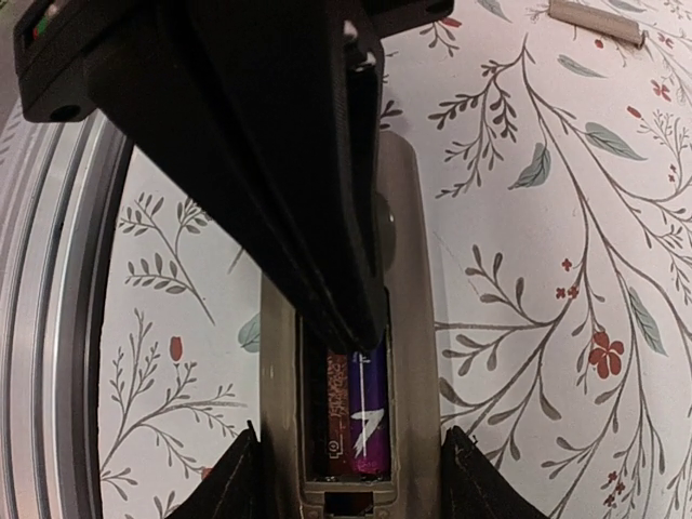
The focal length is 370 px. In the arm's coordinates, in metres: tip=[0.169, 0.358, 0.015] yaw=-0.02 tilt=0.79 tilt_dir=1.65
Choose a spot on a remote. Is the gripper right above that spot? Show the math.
Remote: at (416, 270)
Where the gripper would land: (352, 445)
Gap right in the image ~ 0.020 m
Gap up in the image ~ 0.047 m
Image right, in the arm's axes = (cos(yaw), sin(yaw)) = (cos(-0.02), sin(-0.02)) = (1.000, -0.020)
Image up, in the arm's axes = (-sin(yaw), cos(yaw)) = (0.020, 1.000)
Move = gap right * image right + gap up * image up = 0.020 * (1.000, -0.020) + 0.047 * (0.020, 1.000) = (0.021, 0.047) m
New position = tip + move = (0.169, 0.358) + (0.021, 0.047) = (0.190, 0.405) m
Distance to move = sqrt(0.021**2 + 0.047**2) = 0.051 m
Lined up (within 0.02 m)? 0.051 >= 0.02, so no
